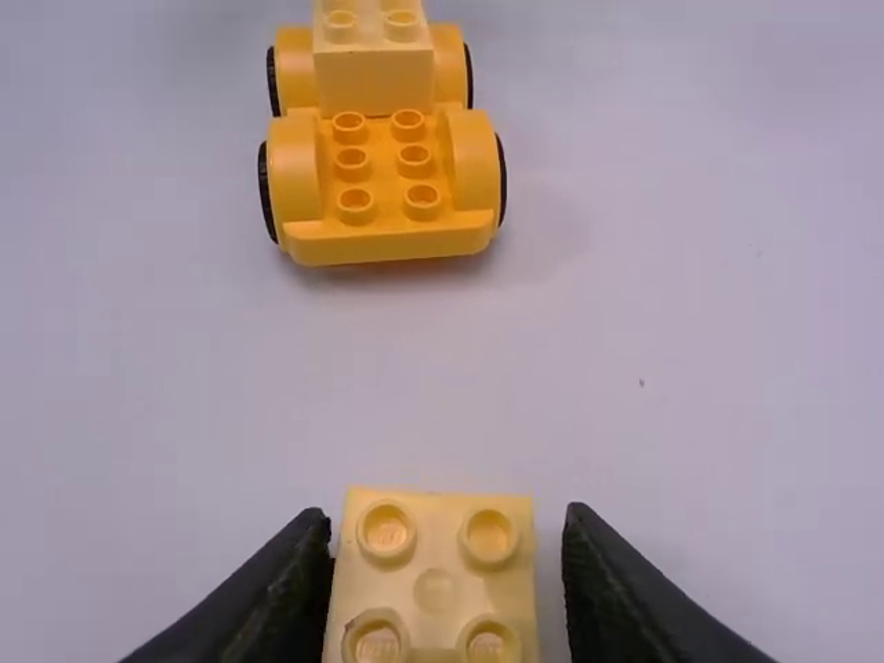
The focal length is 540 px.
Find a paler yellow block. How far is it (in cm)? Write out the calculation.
Pixel: (434, 569)
Edge pixels: (334, 575), (533, 575)
Apparent size = 533 - 334 = 199 px
True size: about 3.1 cm
Distance from the camera = focal length * true size / apparent size = 540 * 3.1 / 199 = 8.4 cm
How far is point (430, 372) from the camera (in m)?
0.130
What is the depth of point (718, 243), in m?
0.161
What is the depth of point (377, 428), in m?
0.121
